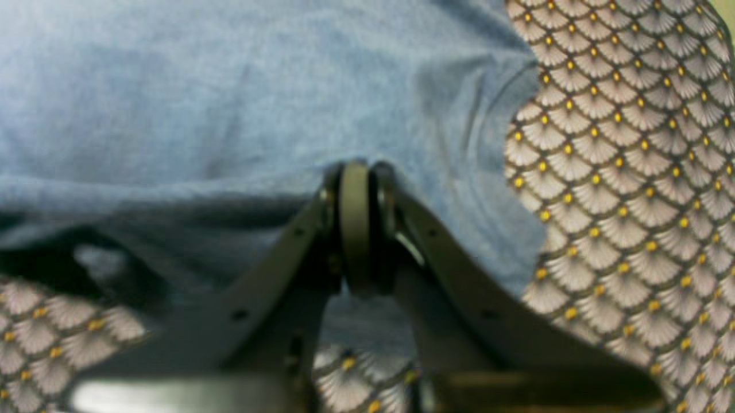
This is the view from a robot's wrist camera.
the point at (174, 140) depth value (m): 0.218
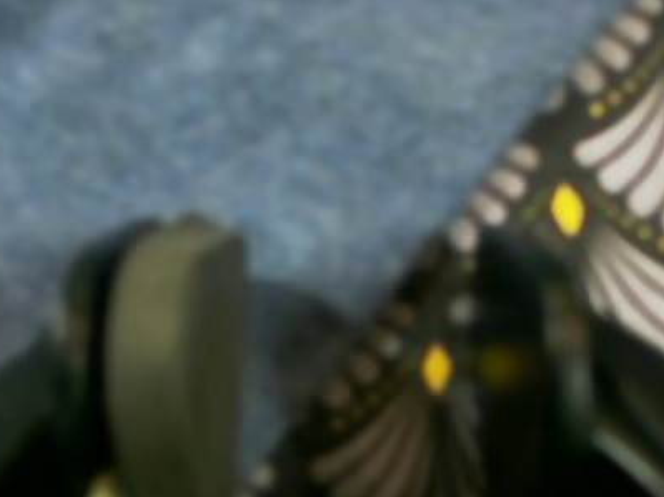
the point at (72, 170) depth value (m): 0.124
